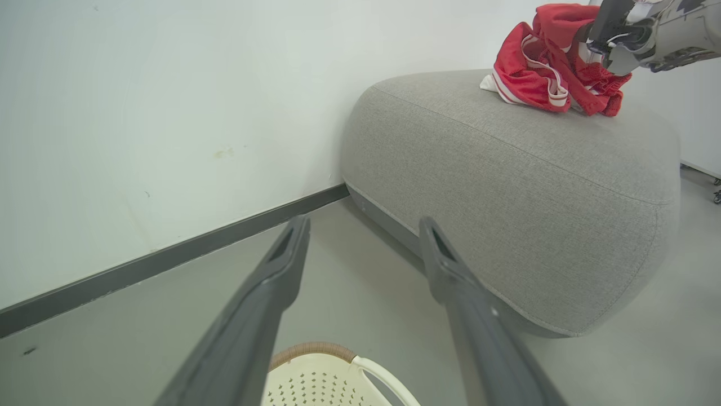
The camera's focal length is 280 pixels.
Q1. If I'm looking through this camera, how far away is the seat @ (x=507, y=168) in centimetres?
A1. 38.2 cm

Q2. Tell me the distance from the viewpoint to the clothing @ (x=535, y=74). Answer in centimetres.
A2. 42.1 cm

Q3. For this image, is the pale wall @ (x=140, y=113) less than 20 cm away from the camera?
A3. No

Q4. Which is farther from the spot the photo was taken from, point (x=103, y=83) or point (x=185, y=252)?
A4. Point (x=185, y=252)

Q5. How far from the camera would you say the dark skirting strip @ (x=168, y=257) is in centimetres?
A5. 51.9 cm

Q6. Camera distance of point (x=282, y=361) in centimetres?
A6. 28.9 cm

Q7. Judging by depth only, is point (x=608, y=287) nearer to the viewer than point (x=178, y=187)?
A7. Yes

